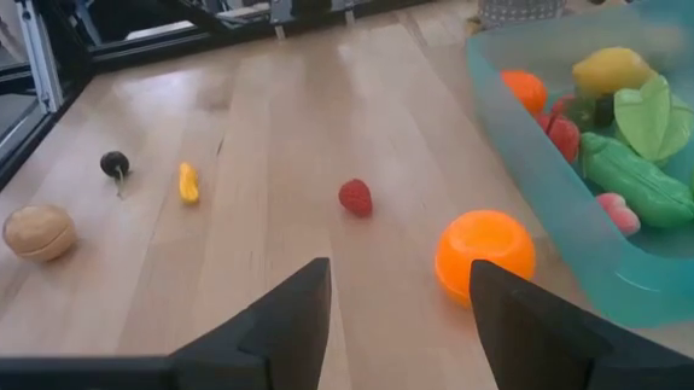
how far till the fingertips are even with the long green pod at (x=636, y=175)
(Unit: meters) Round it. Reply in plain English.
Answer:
The fingertips would come level with the long green pod at (x=636, y=175) after a forward move of 0.14 meters.
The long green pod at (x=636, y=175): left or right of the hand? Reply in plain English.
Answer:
To grasp the long green pod at (x=636, y=175), the jaws have to slide right.
